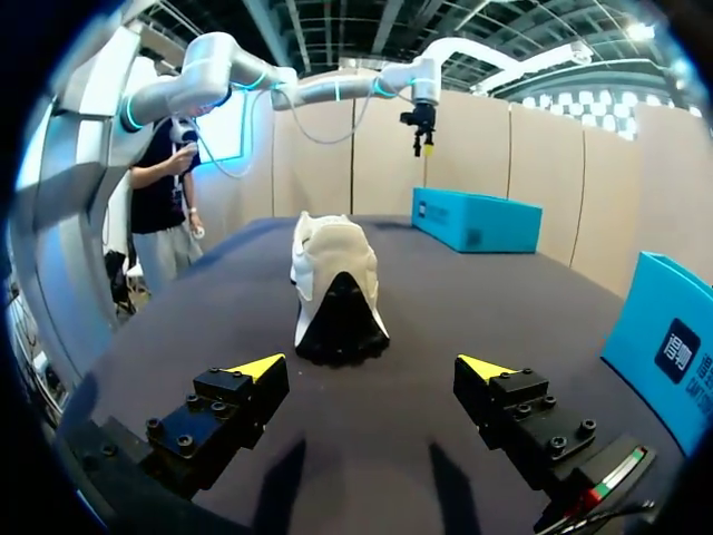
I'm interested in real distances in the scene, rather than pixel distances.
The distance separating point (516, 293) and point (235, 239) is roughly 0.732 meters.
The range offset of point (300, 352) beyond point (543, 397) is 0.148 meters.
Point (364, 271) is at a depth of 0.197 meters.
Of point (235, 239) and point (501, 178), the camera is closer to point (235, 239).
The camera is separated from point (516, 293) by 0.346 meters.
